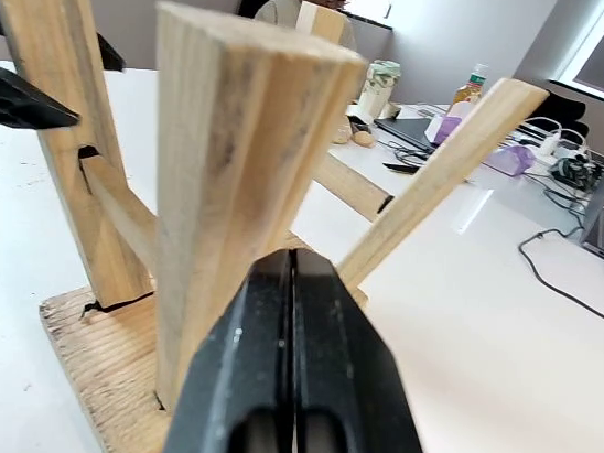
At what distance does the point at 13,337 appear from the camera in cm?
22.3

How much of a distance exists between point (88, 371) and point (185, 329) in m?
0.118

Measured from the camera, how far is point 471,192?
2.321ft

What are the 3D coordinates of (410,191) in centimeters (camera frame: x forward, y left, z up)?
(15.1, -4.9, 1.6)

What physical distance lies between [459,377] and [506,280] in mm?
219

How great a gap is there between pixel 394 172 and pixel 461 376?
1.496ft

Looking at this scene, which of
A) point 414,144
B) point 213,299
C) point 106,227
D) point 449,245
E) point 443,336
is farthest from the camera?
point 414,144

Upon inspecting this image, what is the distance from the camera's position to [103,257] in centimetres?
22.5

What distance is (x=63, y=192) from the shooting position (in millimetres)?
193

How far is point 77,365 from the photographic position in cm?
20.9

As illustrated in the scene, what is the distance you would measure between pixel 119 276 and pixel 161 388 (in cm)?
9.0

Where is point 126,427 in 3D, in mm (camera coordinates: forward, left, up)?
(187, 100, -115)

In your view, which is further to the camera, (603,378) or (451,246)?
(451,246)

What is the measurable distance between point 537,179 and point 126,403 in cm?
106.5

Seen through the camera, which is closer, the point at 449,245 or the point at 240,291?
the point at 240,291

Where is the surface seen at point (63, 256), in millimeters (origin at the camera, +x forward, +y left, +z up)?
(292, 208, -26)

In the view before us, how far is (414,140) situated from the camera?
868 mm

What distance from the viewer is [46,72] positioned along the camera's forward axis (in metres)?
0.158

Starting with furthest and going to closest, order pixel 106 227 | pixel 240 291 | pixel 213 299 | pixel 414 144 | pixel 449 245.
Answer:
pixel 414 144 > pixel 449 245 > pixel 106 227 > pixel 213 299 > pixel 240 291

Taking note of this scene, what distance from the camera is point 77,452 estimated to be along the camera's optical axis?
0.182m

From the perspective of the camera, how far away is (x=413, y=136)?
903 mm

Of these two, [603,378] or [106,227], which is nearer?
[106,227]

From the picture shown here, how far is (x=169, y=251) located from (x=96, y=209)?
0.115 m
